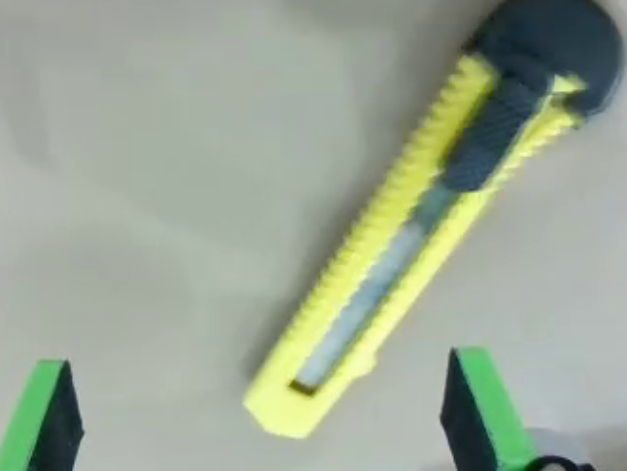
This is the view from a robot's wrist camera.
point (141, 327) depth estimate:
20 cm
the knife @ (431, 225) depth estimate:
18 cm
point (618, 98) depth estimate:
17 cm
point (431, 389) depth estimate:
21 cm
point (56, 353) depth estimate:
20 cm
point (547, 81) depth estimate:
15 cm
